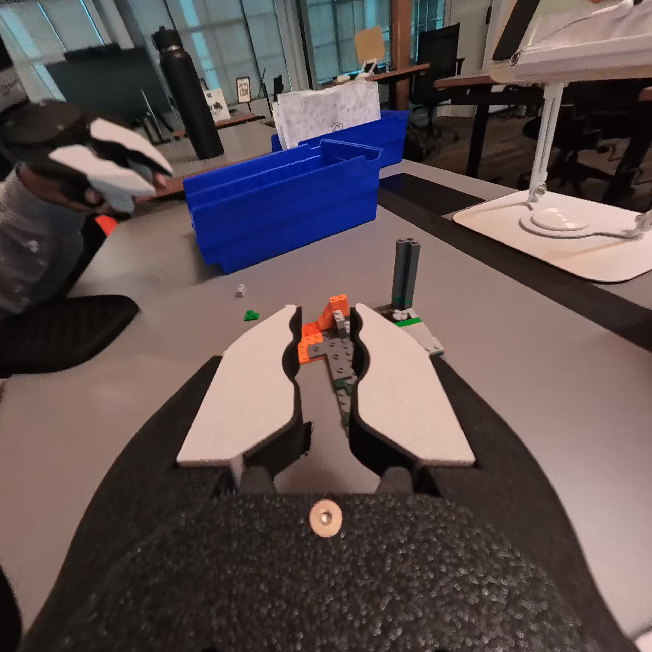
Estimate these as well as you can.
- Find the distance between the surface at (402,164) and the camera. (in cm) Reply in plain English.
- The surface at (402,164) lies at roughly 68.5 cm from the camera.
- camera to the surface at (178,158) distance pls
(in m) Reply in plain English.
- From where the picture was taken, the surface at (178,158) is about 0.995 m away.
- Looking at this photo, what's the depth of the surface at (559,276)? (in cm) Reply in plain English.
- From the viewpoint of this photo, the surface at (559,276) is 28.6 cm away.
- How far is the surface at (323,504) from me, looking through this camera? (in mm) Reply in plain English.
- The distance from the camera to the surface at (323,504) is 52 mm.
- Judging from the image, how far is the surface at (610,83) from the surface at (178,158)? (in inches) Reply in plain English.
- Measured point to point, the surface at (610,83) and the surface at (178,158) are 70.0 in apart.
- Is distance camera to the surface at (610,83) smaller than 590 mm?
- No
